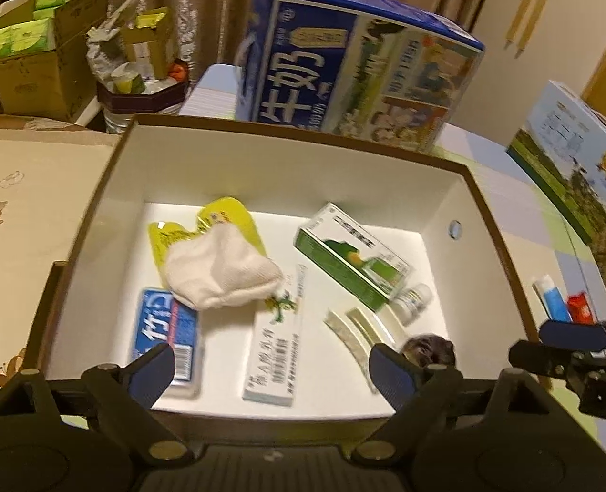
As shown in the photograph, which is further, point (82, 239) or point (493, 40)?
point (493, 40)

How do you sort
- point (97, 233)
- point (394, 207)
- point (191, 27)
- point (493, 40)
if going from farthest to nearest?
point (191, 27) > point (493, 40) > point (394, 207) > point (97, 233)

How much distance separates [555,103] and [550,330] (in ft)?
1.909

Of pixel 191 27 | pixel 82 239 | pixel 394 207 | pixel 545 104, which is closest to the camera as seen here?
pixel 82 239

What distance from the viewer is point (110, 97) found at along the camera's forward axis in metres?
0.903

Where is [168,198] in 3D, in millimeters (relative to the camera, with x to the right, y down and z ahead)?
(-146, -54, 366)

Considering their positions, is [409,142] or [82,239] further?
[409,142]

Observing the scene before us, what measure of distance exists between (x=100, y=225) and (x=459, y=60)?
0.439 metres

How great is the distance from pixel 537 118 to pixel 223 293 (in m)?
0.706

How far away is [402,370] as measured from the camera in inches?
4.57

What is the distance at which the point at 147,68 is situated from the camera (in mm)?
887

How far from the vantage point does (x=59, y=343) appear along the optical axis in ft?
0.532

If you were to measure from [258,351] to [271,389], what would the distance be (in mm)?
34

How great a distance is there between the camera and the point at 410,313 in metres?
0.338

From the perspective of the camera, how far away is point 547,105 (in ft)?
1.822

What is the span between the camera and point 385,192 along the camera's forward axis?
382 millimetres

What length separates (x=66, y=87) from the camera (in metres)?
0.812

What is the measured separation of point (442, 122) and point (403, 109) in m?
0.077

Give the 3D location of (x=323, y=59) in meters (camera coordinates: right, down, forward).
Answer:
(0.026, -0.203, 0.350)

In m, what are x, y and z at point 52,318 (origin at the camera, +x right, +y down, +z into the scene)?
(-0.141, 0.040, 0.161)

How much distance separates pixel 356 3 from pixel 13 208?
81.7cm

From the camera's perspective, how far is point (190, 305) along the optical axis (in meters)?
0.262

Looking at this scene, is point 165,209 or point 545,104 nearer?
point 165,209
